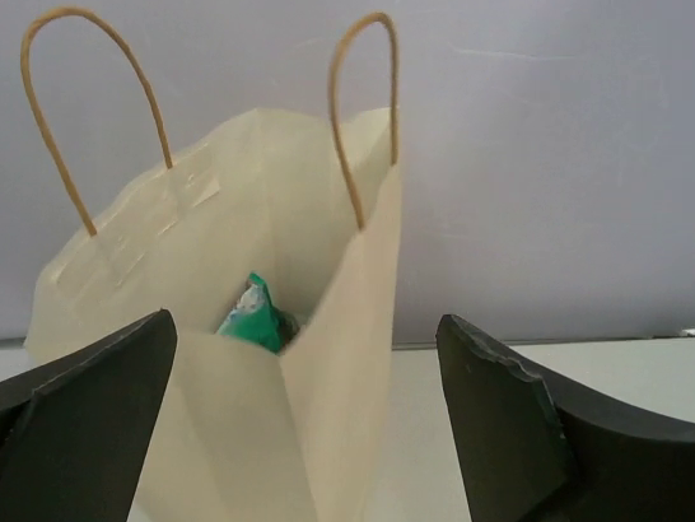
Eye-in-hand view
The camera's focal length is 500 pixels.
Query: For my depth test, please say which of the surface at x=205, y=219 and the surface at x=206, y=357 is the farther object.
Result: surface at x=205, y=219
Query: Does the surface at x=536, y=107 appear closer to the camera than the surface at x=231, y=520 in this picture? Write 1 for yes and 0 for no.
Result: 0
Query: What is the depth value of the surface at x=69, y=297? Report lengths in millimeters.
Result: 256
Query: Measure how far the surface at x=125, y=316 and the surface at x=231, y=520 are from each other. Report lengths in millimeters.
Result: 141
